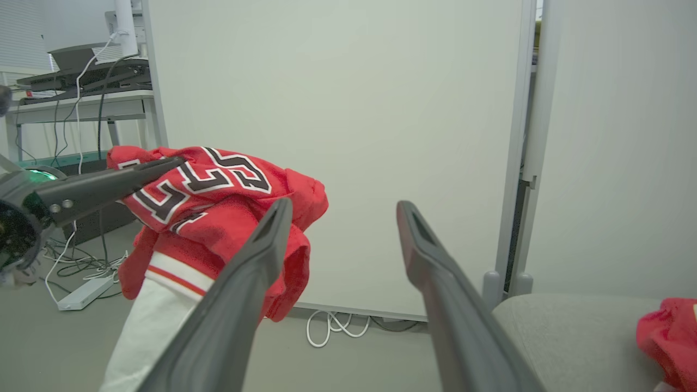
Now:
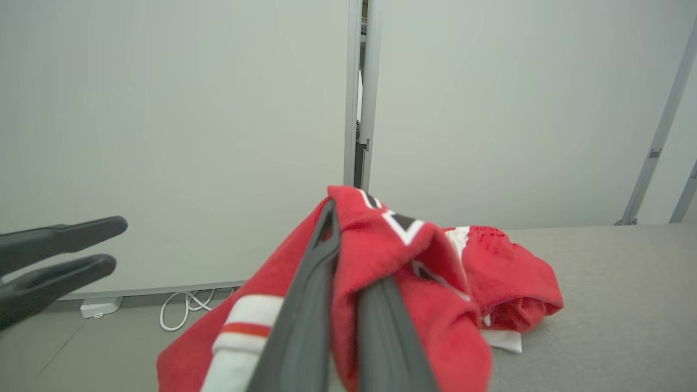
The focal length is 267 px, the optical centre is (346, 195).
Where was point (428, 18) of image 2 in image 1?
[617, 39]
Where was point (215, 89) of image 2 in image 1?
[379, 129]
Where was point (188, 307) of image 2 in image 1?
[330, 327]
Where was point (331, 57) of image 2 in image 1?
[496, 91]
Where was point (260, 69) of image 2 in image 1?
[421, 108]
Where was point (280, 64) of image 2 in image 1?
[441, 102]
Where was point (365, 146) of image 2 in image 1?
[529, 183]
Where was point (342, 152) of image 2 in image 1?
[501, 189]
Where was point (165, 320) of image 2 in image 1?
[311, 336]
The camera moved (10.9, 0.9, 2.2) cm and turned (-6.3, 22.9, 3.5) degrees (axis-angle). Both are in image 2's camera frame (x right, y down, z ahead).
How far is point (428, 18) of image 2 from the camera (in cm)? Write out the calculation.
In image 1: (617, 39)
Lens distortion: too large to triangulate
Estimated depth ~ 63.1 cm
